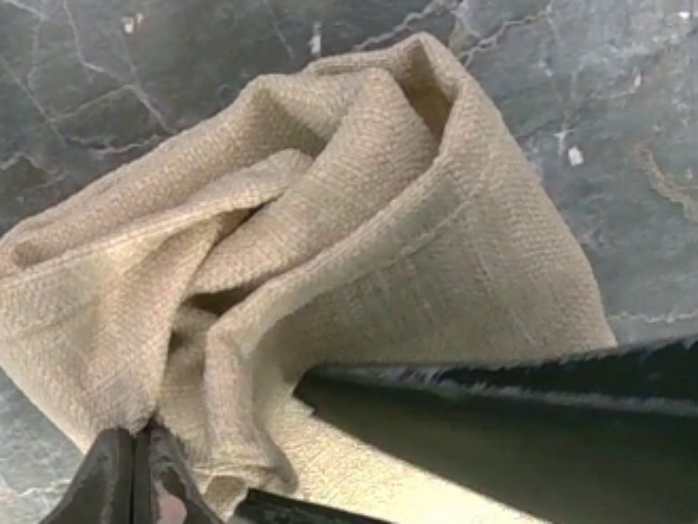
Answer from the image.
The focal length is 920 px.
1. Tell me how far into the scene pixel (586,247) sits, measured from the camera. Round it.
Somewhere near 19 cm.
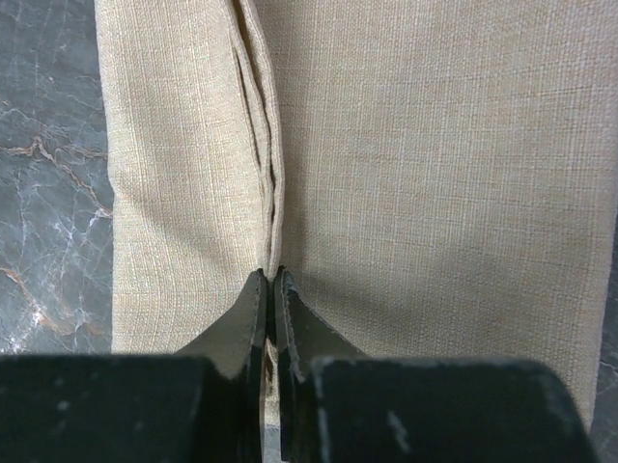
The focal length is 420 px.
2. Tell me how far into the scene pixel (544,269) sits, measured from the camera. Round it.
Somewhere near 12 cm.
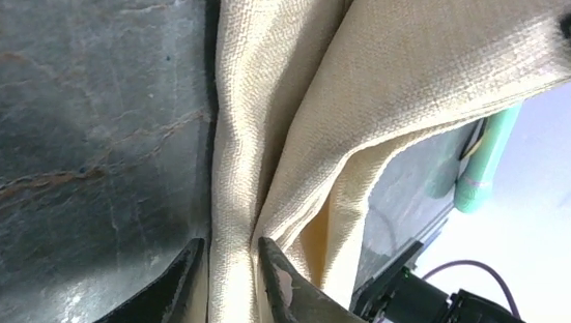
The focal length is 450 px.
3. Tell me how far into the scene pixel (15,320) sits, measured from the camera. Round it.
Somewhere near 10 cm.
